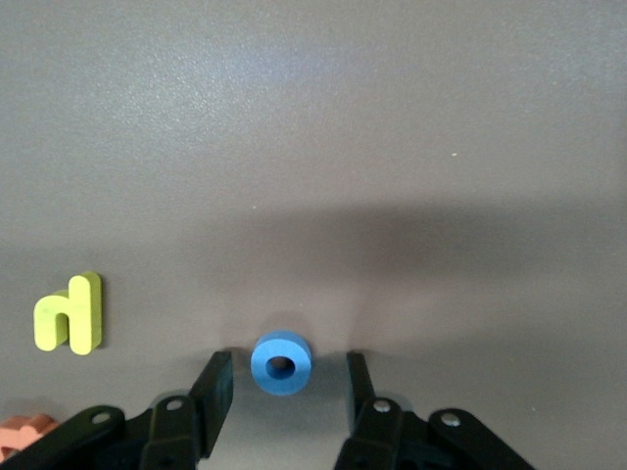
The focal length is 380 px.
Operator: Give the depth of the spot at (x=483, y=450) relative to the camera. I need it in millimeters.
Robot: The depth is 95 mm.
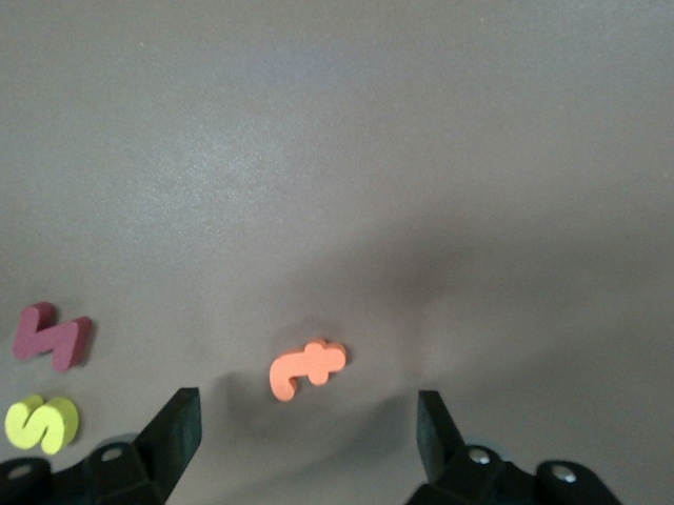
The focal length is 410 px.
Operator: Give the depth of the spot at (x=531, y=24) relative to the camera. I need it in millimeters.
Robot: The depth is 149 mm.
